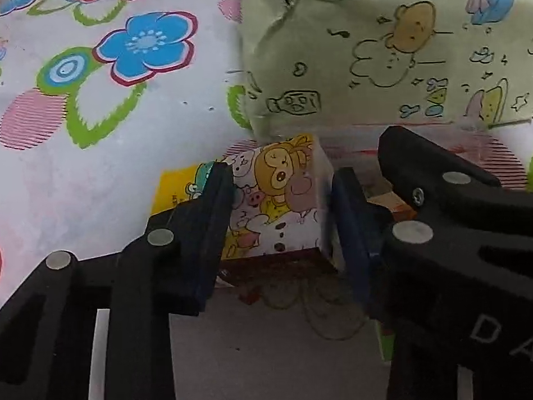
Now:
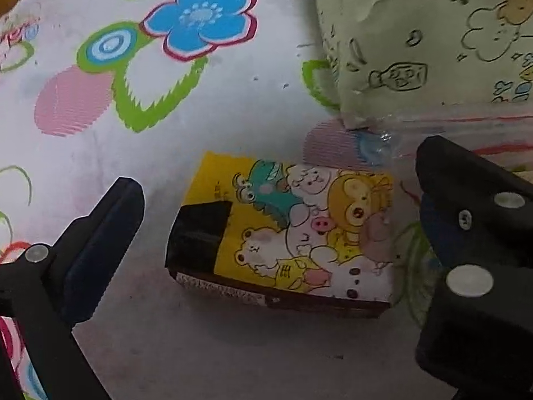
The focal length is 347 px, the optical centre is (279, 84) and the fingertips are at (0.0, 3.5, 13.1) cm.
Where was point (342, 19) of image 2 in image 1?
[245, 52]
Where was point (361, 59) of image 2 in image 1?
[257, 88]
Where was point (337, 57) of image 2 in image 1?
[245, 85]
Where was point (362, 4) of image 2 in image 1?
[252, 40]
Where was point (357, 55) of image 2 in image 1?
[253, 85]
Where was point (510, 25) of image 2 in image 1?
[403, 53]
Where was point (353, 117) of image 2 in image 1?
[262, 138]
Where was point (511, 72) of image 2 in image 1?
[416, 96]
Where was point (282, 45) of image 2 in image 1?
[213, 71]
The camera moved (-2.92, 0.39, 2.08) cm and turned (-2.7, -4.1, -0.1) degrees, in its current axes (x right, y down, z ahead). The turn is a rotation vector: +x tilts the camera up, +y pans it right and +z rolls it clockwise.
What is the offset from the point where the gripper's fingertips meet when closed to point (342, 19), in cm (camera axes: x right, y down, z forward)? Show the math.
Match in image 1: (245, 52)
Lens distortion: small
Corrected for the turn = (245, 52) rotated by (2.7, 4.1, 0.1) degrees = (270, 36)
Shift in x = 270 − 342 = -72 px
Pixels from centre = 270 − 279 = -9 px
Depth = (focal length × move right − pixels from centre × move ahead) ÷ shift = (347 × (-2.92) − (-9) × 2.08) ÷ (-72) = (-1013.24 − (-18.72)) ÷ (-72) = -994.52 ÷ (-72) = 13.8 cm
Right of the camera = (x − centre x) × depth ÷ focal length = (342 − 279) × 13.8 ÷ 347 = 2.5 cm
Down from the camera = (y − centre y) × depth ÷ focal length = (19 − 84) × 13.8 ÷ 347 = -2.6 cm
Offset = (right, down, depth) − fingertips = (2.5, -2.6, 13.8) − (0.0, 3.5, 13.1) = (2.5, -6.1, 0.7) cm
Is that point where the fingertips would close? no
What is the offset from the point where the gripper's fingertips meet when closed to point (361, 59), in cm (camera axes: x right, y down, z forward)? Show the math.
Match in image 1: (257, 88)
Lens distortion: small
Corrected for the turn = (257, 88) rotated by (2.7, 4.1, 0.1) degrees = (282, 72)
Shift in x = 282 − 361 = -79 px
Pixels from centre = 282 − 279 = 3 px
Depth = (focal length × move right − pixels from centre × move ahead) ÷ shift = (347 × (-2.92) − 3 × 2.08) ÷ (-79) = (-1013.24 − 6.24) ÷ (-79) = -1019.48 ÷ (-79) = 12.9 cm
Right of the camera = (x − centre x) × depth ÷ focal length = (361 − 279) × 12.9 ÷ 347 = 3.0 cm
Down from the camera = (y − centre y) × depth ÷ focal length = (59 − 84) × 12.9 ÷ 347 = -0.9 cm
Offset = (right, down, depth) − fingertips = (3.0, -0.9, 12.9) − (0.0, 3.5, 13.1) = (3.0, -4.4, -0.2) cm
Is that point where the fingertips would close? no
